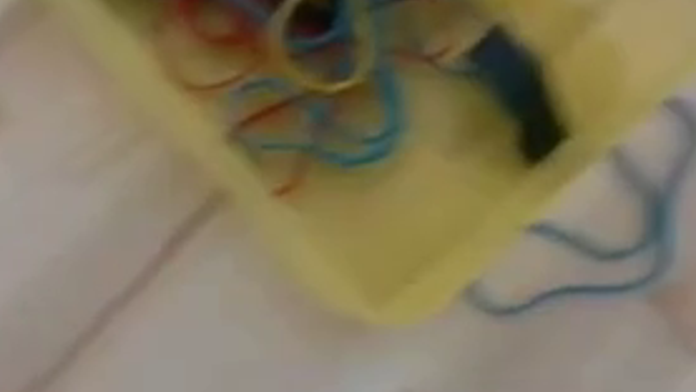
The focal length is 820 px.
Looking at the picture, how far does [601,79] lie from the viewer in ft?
1.18

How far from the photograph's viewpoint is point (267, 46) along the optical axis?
1.081 feet

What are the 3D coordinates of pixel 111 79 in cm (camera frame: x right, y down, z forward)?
(-9.4, -4.6, 32.1)

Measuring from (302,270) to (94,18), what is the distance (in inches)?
5.17

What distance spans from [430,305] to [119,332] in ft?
0.39

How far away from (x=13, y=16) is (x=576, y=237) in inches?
9.49

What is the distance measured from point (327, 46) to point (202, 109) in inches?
2.22

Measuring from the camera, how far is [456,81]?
1.132 feet

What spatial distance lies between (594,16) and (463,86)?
6.7 centimetres

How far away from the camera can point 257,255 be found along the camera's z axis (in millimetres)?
310

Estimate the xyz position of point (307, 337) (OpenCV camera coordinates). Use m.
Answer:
(-0.016, 0.054, 0.304)

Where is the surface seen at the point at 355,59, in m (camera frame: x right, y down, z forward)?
(0.002, -0.053, 0.336)

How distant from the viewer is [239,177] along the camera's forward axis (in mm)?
318

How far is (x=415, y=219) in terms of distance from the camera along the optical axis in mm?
325

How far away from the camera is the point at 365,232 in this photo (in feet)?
1.05

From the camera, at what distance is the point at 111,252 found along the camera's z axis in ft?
0.99

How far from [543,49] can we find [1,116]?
222 millimetres

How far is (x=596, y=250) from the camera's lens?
1.101 feet
